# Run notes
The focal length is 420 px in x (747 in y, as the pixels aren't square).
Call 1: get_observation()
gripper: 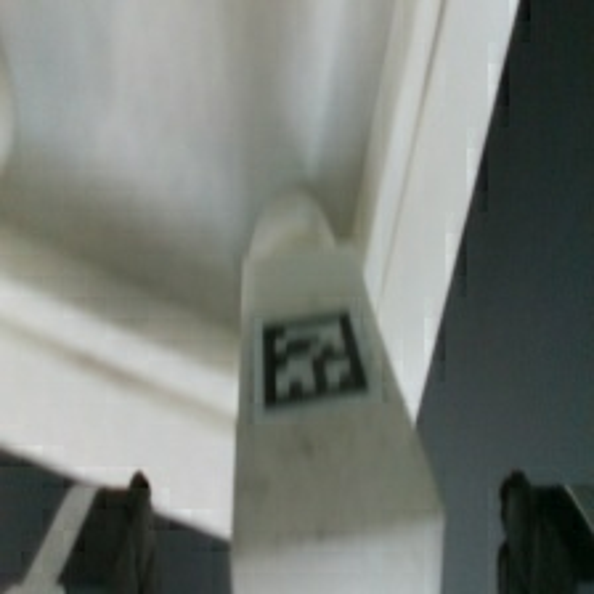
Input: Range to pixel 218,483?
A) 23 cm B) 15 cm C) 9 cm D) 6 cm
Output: B) 15 cm
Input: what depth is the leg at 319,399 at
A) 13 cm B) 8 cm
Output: B) 8 cm
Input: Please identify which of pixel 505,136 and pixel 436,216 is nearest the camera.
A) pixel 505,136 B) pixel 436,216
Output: B) pixel 436,216
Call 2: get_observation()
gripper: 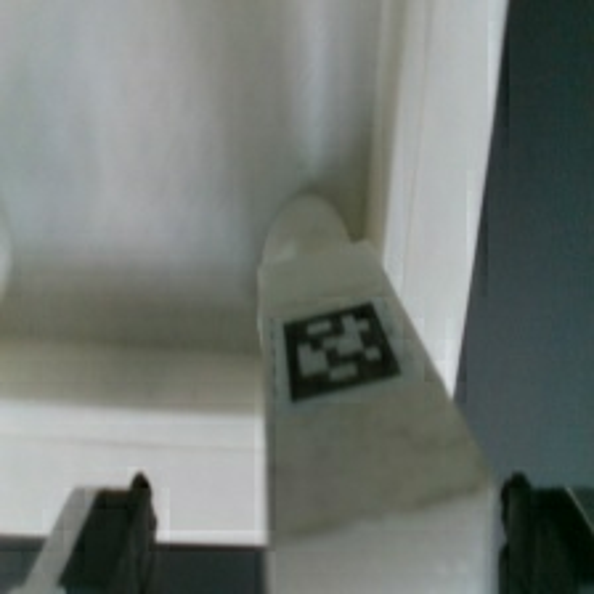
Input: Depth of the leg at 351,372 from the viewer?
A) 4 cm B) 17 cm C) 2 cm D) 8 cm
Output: D) 8 cm
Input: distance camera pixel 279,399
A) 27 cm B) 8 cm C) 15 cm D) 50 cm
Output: B) 8 cm
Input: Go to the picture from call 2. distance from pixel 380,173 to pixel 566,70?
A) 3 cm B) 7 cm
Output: B) 7 cm
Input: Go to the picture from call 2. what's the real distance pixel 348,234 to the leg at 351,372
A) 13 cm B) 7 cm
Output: B) 7 cm
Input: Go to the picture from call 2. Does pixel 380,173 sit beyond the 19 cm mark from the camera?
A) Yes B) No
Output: B) No
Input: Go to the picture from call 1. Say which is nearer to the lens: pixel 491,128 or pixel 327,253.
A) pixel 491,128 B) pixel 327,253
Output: B) pixel 327,253
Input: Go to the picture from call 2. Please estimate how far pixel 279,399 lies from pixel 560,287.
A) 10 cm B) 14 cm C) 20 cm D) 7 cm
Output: B) 14 cm
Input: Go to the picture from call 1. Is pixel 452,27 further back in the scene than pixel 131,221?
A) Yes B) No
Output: B) No
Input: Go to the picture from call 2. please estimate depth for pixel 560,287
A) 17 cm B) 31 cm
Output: A) 17 cm
